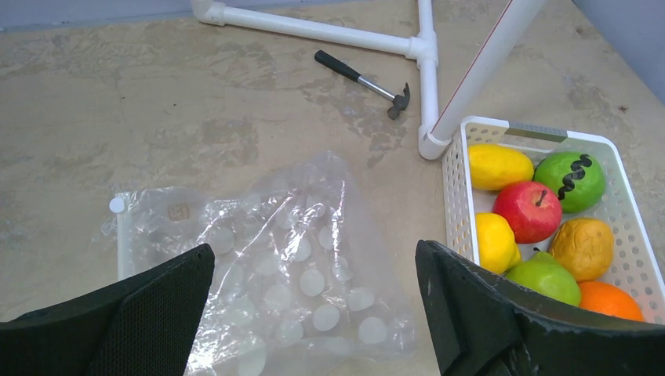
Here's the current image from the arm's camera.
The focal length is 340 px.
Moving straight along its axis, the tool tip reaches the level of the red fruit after 6.6 in.
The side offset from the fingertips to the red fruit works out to 9.1 in to the right.
